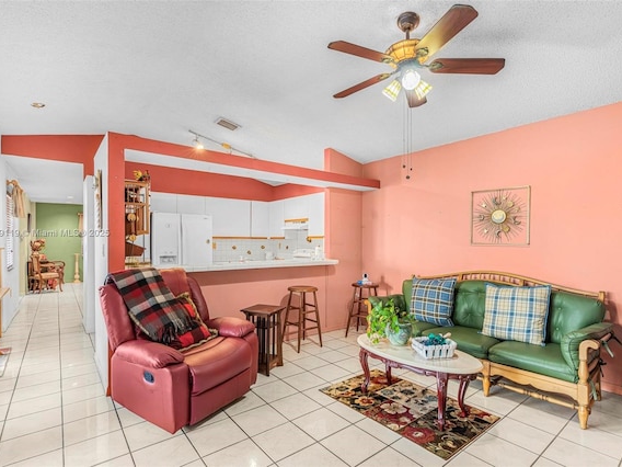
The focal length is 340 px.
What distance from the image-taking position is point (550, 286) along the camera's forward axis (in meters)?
3.16

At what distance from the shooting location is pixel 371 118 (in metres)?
3.86

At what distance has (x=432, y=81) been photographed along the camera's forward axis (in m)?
2.99

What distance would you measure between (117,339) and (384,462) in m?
2.15

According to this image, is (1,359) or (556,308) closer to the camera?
(556,308)

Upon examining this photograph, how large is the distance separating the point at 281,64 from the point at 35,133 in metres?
4.00

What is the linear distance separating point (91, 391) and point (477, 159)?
465 cm

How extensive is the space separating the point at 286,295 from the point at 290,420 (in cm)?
208

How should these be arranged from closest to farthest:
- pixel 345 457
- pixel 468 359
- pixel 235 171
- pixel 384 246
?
1. pixel 345 457
2. pixel 468 359
3. pixel 235 171
4. pixel 384 246

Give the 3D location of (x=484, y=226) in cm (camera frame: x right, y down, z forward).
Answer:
(202, -8, 389)

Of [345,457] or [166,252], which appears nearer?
[345,457]

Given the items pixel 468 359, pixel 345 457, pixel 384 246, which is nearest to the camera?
pixel 345 457

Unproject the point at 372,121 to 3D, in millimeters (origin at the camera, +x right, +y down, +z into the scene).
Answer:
(723, -1303, 3915)

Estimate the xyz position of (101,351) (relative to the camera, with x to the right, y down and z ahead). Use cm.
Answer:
(-206, 116, 340)

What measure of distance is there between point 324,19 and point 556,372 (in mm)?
3152

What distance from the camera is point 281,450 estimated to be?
224cm

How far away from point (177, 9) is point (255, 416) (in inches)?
116

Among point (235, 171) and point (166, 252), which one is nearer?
point (235, 171)

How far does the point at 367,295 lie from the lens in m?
5.18

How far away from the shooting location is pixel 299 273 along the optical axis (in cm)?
470

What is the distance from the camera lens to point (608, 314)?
304 cm

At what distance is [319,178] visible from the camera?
4.50 m

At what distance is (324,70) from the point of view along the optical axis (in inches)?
115
